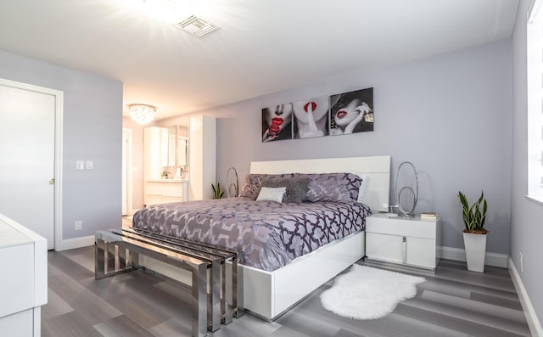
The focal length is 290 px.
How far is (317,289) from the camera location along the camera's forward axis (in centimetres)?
245

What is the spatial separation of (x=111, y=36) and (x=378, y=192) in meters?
3.50

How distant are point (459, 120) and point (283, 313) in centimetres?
283

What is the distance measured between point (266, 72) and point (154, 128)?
4076 millimetres

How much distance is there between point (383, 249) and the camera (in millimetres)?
3203

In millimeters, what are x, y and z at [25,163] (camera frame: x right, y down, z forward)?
(-3001, -62, 3492)

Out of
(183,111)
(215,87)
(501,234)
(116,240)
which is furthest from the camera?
(183,111)

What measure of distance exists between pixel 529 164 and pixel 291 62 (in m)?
2.56

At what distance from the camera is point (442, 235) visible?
11.0 feet

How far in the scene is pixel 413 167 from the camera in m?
3.51

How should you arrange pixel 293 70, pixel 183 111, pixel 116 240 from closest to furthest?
pixel 116 240, pixel 293 70, pixel 183 111

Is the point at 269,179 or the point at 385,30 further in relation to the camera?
the point at 269,179

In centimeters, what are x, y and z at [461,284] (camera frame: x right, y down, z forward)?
(169, 103, 255)

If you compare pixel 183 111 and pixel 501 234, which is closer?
pixel 501 234

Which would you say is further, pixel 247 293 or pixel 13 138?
pixel 13 138

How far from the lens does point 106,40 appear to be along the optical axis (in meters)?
3.00

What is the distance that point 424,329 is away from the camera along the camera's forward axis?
1.82 meters

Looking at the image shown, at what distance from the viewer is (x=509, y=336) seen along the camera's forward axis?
5.69ft

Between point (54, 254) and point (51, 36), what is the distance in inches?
99.1

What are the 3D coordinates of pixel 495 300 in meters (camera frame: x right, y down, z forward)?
(1.74, 1.02, 2.23)

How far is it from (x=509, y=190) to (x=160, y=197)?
5867mm

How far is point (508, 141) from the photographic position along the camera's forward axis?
2980 mm

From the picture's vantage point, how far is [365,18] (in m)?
2.60
